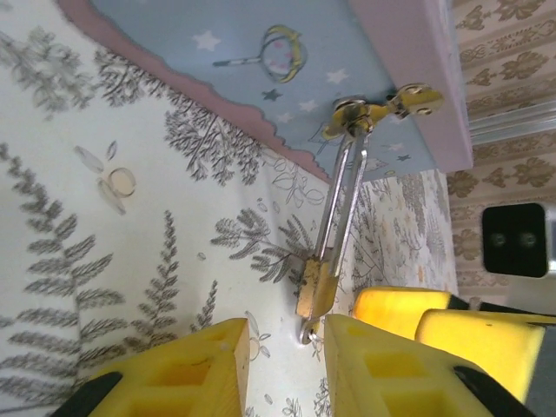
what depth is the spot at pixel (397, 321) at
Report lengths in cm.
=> Depth: 18.6cm.
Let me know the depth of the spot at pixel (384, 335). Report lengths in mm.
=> Approximately 77mm.
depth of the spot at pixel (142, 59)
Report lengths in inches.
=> Roughly 3.7in.
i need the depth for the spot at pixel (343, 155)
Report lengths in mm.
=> About 121mm from the camera.
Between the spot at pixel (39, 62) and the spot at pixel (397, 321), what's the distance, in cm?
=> ~18.8cm
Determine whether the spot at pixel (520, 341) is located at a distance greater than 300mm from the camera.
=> No.
